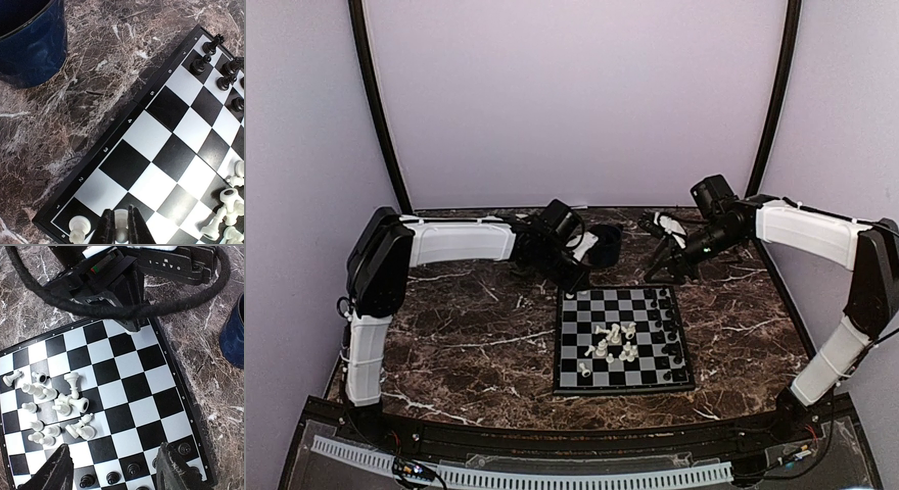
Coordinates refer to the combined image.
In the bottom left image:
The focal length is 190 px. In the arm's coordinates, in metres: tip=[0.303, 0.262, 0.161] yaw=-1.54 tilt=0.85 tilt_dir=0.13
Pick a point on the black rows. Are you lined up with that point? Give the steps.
Black rows: pixel (111, 477)
Spot straight below the gripper: (127, 441)
Error right in the image: about -0.020 m
Error up in the image: about -0.046 m
Image right, in the arm's axes = (cos(yaw), sin(yaw)) = (cos(-1.54), sin(-1.54)) = (0.031, -1.000)
Image up, in the arm's axes = (-sin(yaw), cos(yaw)) = (1.000, 0.031)
Move = error right * image right + error up * image up = -0.020 * (0.031, -1.000) + (-0.046) * (1.000, 0.031) = (-0.047, 0.019) m
Goal = tip + move = (0.303, 0.262) + (-0.047, 0.019) = (0.256, 0.281) m
Length of the move = sqrt((-0.047)^2 + 0.019^2) = 0.051 m
Lined up (within 0.02 m)? 0.051 >= 0.02, so no
